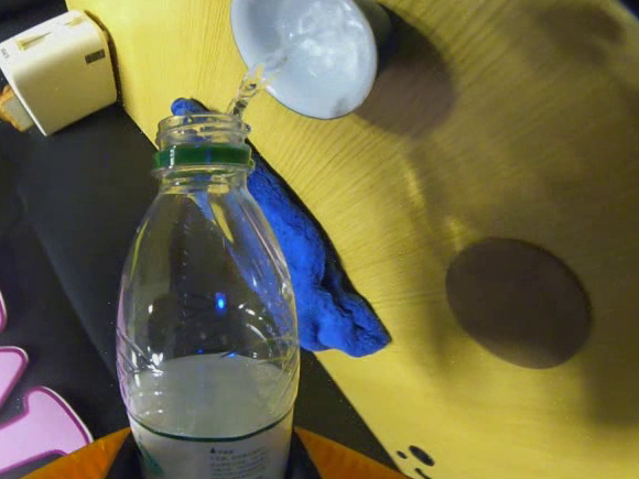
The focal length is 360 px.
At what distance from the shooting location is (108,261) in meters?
0.42

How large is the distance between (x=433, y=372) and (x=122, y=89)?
2.104ft

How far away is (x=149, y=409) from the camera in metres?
0.08

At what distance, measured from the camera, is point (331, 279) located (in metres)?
0.32

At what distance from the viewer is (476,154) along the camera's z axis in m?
0.15

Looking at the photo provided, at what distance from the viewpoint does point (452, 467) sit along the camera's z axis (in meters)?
0.34

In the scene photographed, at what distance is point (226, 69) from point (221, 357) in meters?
0.29

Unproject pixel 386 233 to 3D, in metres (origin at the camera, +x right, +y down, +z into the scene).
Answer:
(0.046, -0.005, 0.244)

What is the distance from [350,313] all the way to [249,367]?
0.756ft

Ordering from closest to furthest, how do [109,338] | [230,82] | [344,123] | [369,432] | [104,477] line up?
1. [104,477]
2. [344,123]
3. [230,82]
4. [109,338]
5. [369,432]

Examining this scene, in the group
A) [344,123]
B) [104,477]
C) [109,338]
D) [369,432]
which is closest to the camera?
[104,477]

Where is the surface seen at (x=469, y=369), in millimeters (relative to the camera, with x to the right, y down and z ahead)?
(123, 105, 240)

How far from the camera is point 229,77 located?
11.09 inches

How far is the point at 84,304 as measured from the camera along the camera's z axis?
377mm

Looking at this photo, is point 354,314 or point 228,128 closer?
point 228,128

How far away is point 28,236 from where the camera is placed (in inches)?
14.68

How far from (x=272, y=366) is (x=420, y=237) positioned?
15.1 centimetres

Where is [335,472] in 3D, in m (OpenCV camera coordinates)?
(0.011, 0.081, 0.090)

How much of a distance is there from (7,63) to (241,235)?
518 millimetres

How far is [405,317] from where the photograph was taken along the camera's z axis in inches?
10.97

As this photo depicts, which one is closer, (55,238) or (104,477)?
(104,477)

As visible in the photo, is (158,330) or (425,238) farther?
(425,238)

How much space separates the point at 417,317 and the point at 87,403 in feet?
1.26
